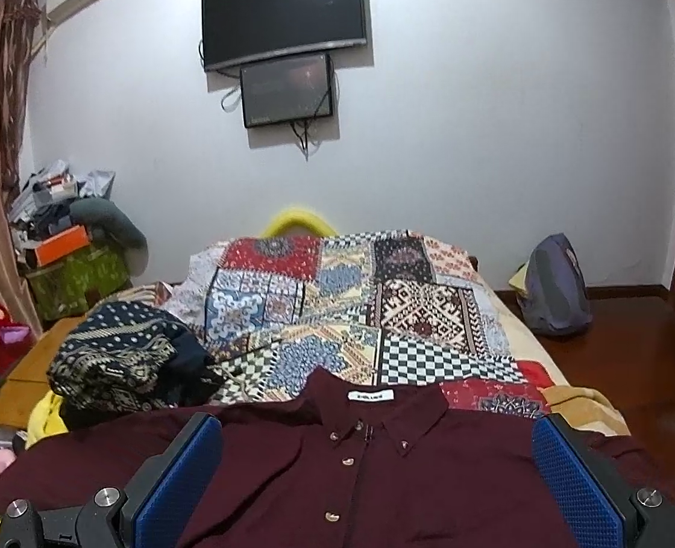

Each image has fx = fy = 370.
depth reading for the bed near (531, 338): 67.3 centimeters
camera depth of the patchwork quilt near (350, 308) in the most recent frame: 75.5 centimeters
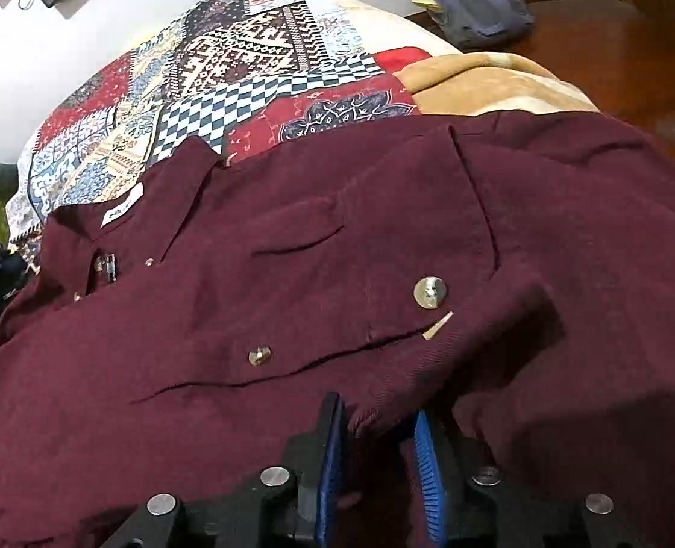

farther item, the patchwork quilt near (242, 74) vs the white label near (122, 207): the patchwork quilt
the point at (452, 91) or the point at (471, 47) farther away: the point at (471, 47)
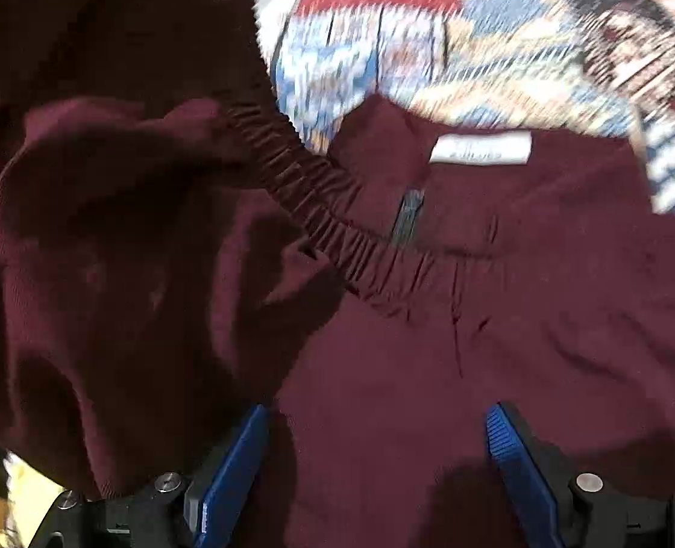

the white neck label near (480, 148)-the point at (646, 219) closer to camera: the point at (646, 219)
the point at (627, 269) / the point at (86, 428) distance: 22.4 centimeters
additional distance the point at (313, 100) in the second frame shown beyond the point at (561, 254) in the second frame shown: 16.4 centimeters
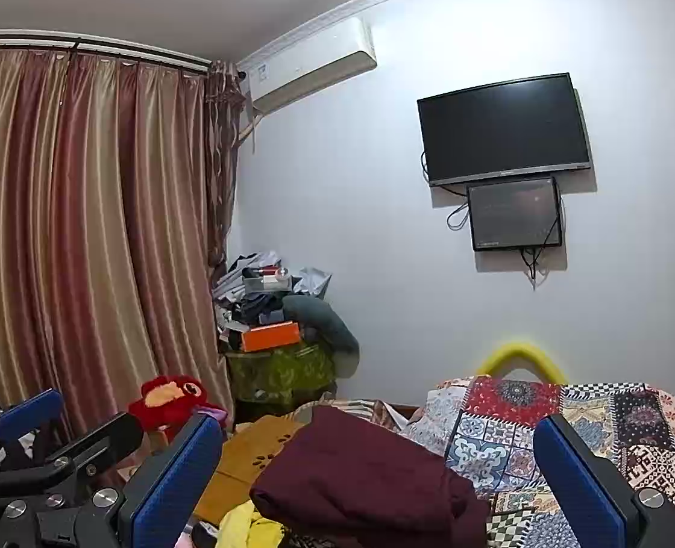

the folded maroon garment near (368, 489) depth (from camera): 39.0 centimeters
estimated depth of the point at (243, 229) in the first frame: 174.5 centimeters
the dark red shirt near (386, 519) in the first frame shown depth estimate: 28.9 centimeters
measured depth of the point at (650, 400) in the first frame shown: 93.3 centimeters
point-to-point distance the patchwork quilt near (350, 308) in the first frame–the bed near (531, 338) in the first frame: 37.8 centimeters
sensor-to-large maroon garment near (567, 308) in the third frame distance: 14.5 centimeters
